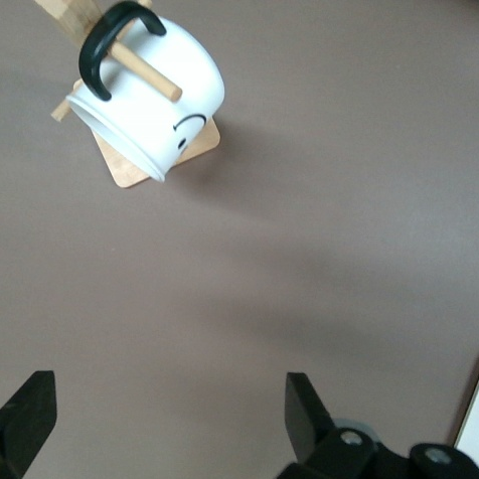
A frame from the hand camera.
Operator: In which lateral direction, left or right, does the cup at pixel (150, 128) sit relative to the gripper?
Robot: Left
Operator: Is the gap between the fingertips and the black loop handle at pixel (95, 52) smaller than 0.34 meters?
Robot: Yes
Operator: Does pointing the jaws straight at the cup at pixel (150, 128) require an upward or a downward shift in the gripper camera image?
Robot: Up
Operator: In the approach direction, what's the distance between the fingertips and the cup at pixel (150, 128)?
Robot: 0.114 meters
